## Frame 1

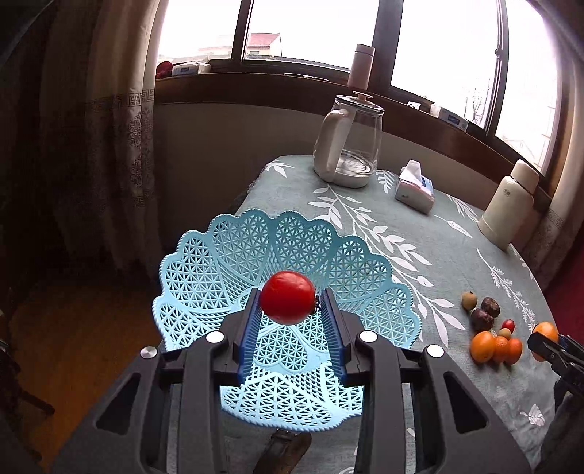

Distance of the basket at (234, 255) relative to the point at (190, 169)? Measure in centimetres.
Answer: Approximately 73 centimeters.
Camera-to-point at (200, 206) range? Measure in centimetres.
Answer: Approximately 90 centimeters.
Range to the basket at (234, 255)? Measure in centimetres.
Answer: Approximately 22 centimeters.
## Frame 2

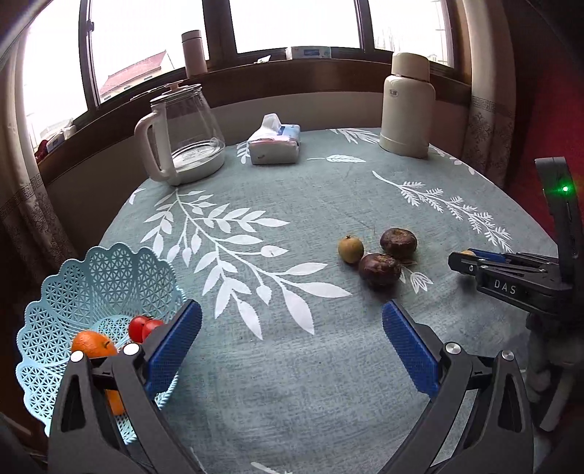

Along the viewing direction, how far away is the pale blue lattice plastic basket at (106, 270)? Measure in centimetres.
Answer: Approximately 19 centimeters.
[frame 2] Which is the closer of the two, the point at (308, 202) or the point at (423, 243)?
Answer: The point at (423, 243).
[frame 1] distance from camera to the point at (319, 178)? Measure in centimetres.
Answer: Approximately 48 centimeters.
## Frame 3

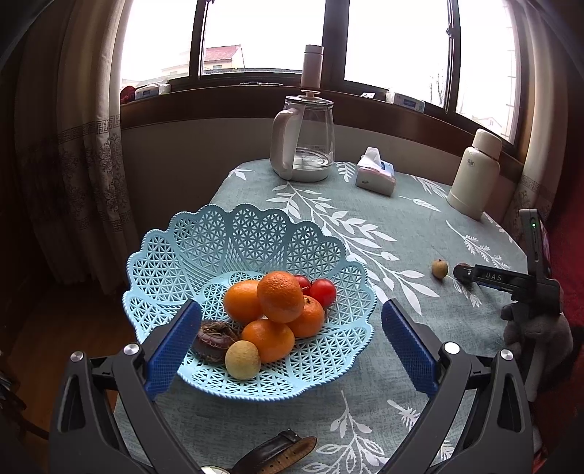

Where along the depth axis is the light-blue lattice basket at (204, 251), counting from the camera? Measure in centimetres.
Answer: Approximately 24 centimeters.
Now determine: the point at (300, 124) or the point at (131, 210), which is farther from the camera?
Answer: The point at (131, 210).
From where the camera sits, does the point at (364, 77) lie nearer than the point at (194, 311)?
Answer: No.
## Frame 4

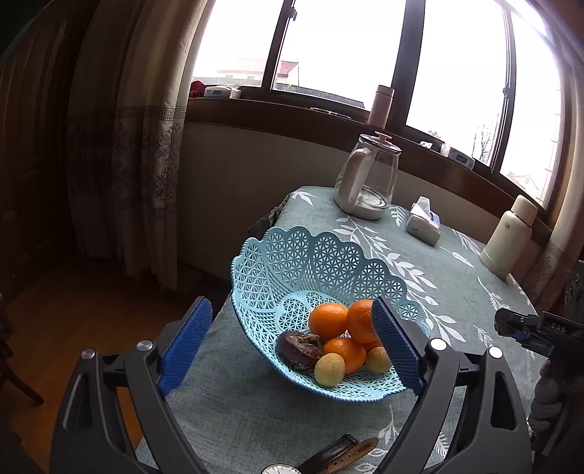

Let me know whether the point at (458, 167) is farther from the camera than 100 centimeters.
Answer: No.
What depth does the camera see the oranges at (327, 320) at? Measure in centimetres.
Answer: Approximately 20 centimeters.
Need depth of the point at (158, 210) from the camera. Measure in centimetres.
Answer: Approximately 81 centimeters.
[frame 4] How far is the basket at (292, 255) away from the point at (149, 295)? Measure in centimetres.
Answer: Approximately 108 centimeters.
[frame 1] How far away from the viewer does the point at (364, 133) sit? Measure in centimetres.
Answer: Approximately 43 centimeters.
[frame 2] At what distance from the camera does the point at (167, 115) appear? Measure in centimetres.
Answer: Approximately 33 centimeters.
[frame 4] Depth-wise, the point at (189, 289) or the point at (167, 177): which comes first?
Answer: The point at (167, 177).
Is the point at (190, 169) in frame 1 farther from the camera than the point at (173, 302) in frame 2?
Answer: Yes.
